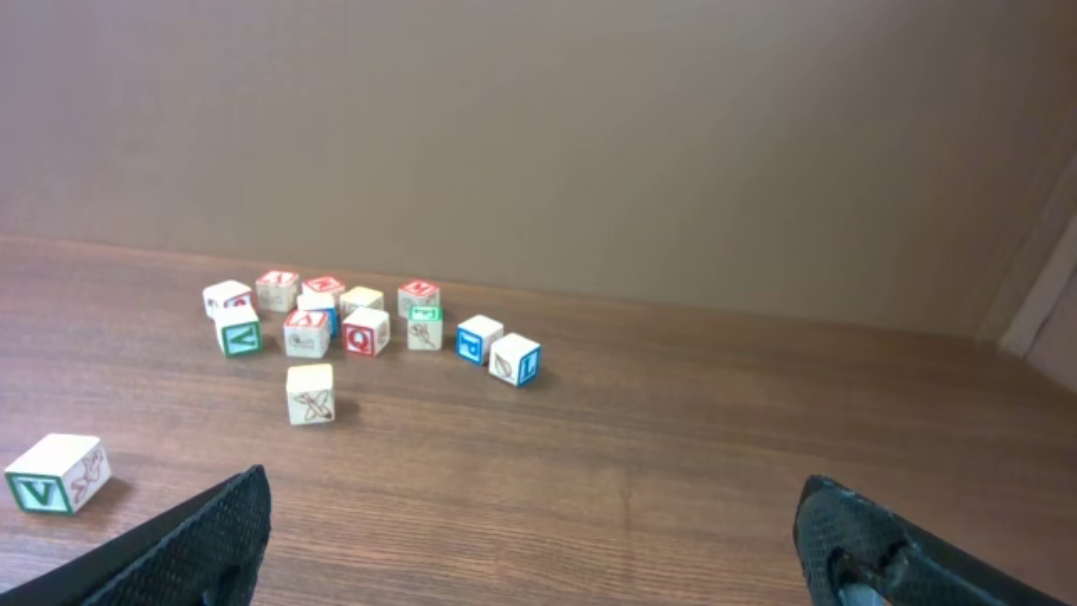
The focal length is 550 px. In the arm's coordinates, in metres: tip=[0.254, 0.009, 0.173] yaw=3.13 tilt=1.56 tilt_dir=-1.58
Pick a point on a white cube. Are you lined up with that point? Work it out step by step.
White cube: pixel (61, 472)
Going straight down, the gripper lands: below the image
Gap right in the image ~ -0.237 m
Gap up in the image ~ 0.147 m
Image right, in the arm's axes = (cos(yaw), sin(yaw)) = (cos(3.13), sin(3.13)) = (-1.000, 0.012)
Image up, in the arm's axes = (-sin(yaw), cos(yaw)) = (-0.012, -1.000)
Move = gap right * image right + gap up * image up = -0.237 * (-1.000, 0.012) + 0.147 * (-0.012, -1.000) = (0.235, -0.150) m
Goal = tip + move = (0.254, 0.009) + (0.235, -0.150) = (0.489, -0.141) m
Length of the move = sqrt(0.235**2 + (-0.150)**2) = 0.279 m
Lined up (within 0.02 m)? 0.279 >= 0.02, so no
